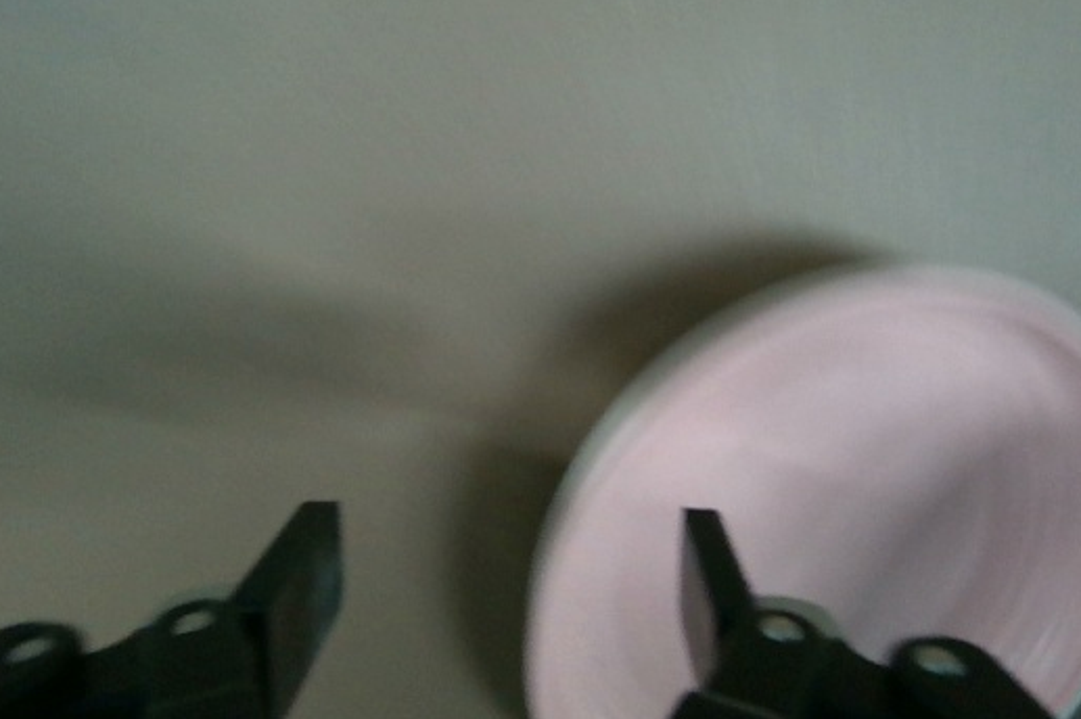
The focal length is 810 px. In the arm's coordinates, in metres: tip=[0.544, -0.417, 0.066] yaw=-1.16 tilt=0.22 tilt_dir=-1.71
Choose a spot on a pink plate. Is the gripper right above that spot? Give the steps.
Pink plate: pixel (866, 504)
Spot straight below the gripper: (479, 439)
Gap right in the image: about 0.111 m
Gap up in the image: about -0.025 m
Image right, in the arm's axes = (cos(yaw), sin(yaw)) = (cos(-1.16), sin(-1.16)) = (0.399, -0.917)
Image up, in the arm's axes = (-sin(yaw), cos(yaw)) = (0.917, 0.399)
Move = gap right * image right + gap up * image up = 0.111 * (0.399, -0.917) + (-0.025) * (0.917, 0.399) = (0.021, -0.112) m
New position = tip + move = (0.544, -0.417) + (0.021, -0.112) = (0.565, -0.529) m
Distance to move = sqrt(0.021^2 + (-0.112)^2) = 0.114 m
Lined up (within 0.02 m)? 0.114 >= 0.02, so no
